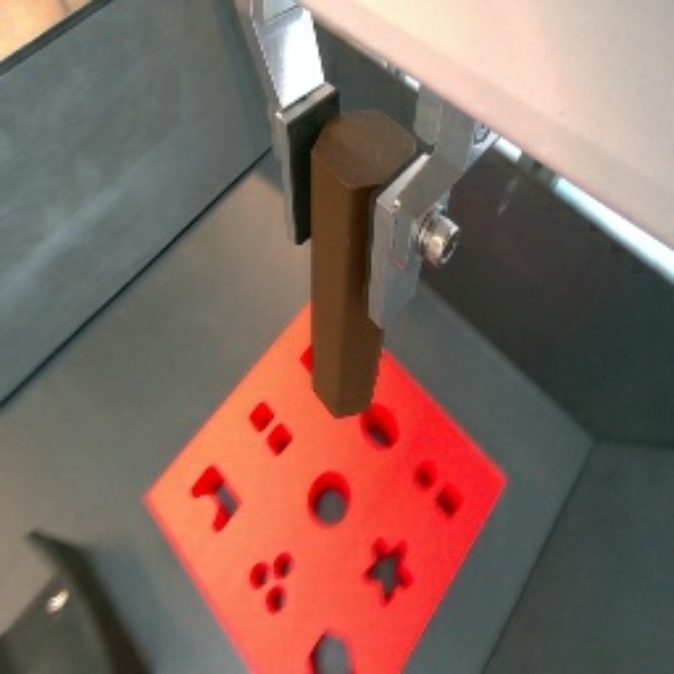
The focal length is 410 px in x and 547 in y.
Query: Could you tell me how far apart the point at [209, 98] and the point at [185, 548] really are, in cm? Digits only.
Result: 42.1
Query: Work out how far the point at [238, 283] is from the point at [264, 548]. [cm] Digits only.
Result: 25.1
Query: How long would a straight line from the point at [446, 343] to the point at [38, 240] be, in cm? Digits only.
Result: 47.0
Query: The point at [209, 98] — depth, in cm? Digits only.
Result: 54.2
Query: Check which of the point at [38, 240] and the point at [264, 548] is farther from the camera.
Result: point at [38, 240]
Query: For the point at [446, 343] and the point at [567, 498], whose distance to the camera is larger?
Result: point at [446, 343]
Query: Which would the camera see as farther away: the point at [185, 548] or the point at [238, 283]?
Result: point at [238, 283]
